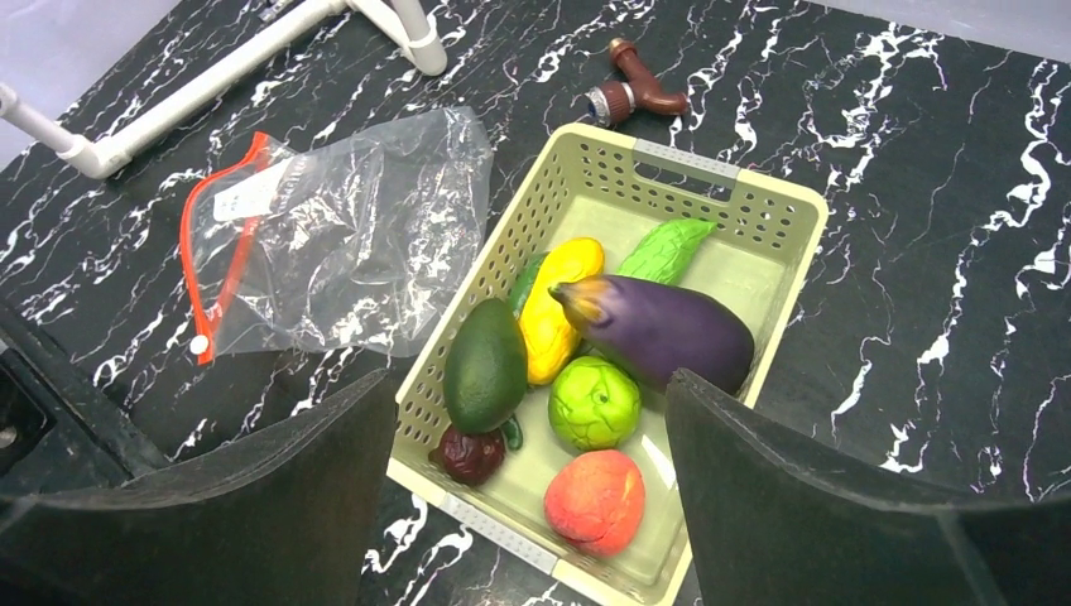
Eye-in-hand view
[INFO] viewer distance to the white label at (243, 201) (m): 0.452
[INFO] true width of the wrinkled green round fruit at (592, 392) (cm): 6.0
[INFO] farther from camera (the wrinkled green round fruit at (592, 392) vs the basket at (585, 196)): basket
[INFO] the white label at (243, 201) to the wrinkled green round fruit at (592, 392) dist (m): 0.328
